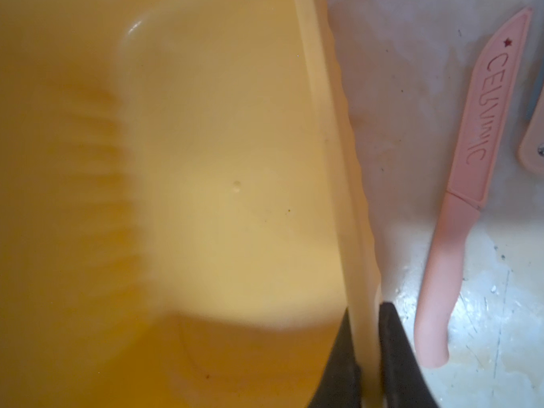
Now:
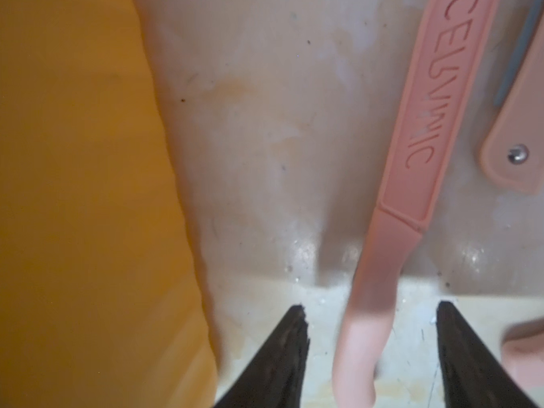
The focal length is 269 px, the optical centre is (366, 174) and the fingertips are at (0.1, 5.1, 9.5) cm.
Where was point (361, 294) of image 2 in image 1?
[437, 258]
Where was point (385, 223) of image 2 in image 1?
[453, 203]
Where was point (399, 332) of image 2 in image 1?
[466, 300]
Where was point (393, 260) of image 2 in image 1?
[459, 230]
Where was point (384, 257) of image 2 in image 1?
[453, 228]
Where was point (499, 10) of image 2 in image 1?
[521, 63]
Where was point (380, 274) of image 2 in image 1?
[451, 242]
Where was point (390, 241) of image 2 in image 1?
[457, 216]
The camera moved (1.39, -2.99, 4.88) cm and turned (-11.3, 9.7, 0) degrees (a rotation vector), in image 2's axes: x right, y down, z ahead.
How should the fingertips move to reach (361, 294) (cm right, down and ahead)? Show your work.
Same point in image 1: (437, 258)
Lens distortion: small
Without the rotation = (437, 258) rotated by (11.3, -9.7, 0) degrees = (388, 201)
Parallax in y = 201 - 294 = -93 px
Pixels from centre = 201 - 174 = 27 px
Depth = (focal length × move down - pixels from centre × move ahead) / parallax = (269 × (-2.99) - 27 × 4.88) / (-93) = (-804.31 - 131.76) / (-93) = -936.07 / (-93) = 10.1 cm
Right of the camera ≈ -0.2 cm
Down from the camera ≈ 4.2 cm
Offset = (right, down, depth) - fingertips = (-0.2, 4.2, 10.1) - (0.1, 5.1, 9.5) = (-0.3, -0.9, 0.6) cm
Is that point where the fingertips would close? maybe
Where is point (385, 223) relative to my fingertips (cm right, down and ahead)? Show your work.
Same point in image 1: (453, 203)
Lens distortion: small
Without the rotation = (453, 203) rotated by (11.3, -9.7, 0) degrees = (405, 150)
Parallax in y = 150 - 223 = -73 px
Pixels from centre = 150 - 174 = -24 px
Depth = (focal length × move down - pixels from centre × move ahead) / parallax = (269 × (-2.99) - (-24) × 4.88) / (-73) = (-804.31 - (-117.12)) / (-73) = -687.19 / (-73) = 9.4 cm
Right of the camera = (x - centre x) × depth / focal length = (385 - 366) × 9.4 / 269 = 0.7 cm
Down from the camera = (y - centre y) × depth / focal length = (223 - 174) × 9.4 / 269 = 1.7 cm
Offset = (right, down, depth) - fingertips = (0.7, 1.7, 9.4) - (0.1, 5.1, 9.5) = (0.6, -3.4, -0.1) cm
Is that point where the fingertips would close? no
